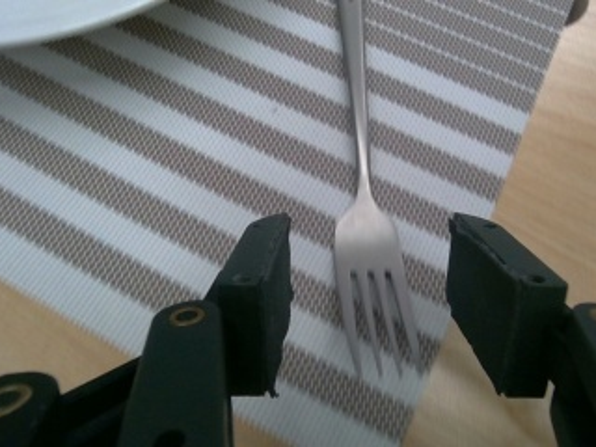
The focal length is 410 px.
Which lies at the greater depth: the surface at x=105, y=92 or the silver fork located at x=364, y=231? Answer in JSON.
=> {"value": "surface at x=105, y=92"}
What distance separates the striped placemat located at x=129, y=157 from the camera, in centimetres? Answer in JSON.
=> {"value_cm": 15.8}
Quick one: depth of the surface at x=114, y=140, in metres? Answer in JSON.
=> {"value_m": 0.160}
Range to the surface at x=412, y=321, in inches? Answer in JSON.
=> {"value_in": 5.3}
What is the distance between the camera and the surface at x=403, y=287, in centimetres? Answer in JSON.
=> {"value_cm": 13.8}
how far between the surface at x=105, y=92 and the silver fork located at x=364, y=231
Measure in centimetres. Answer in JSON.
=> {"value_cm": 11.7}
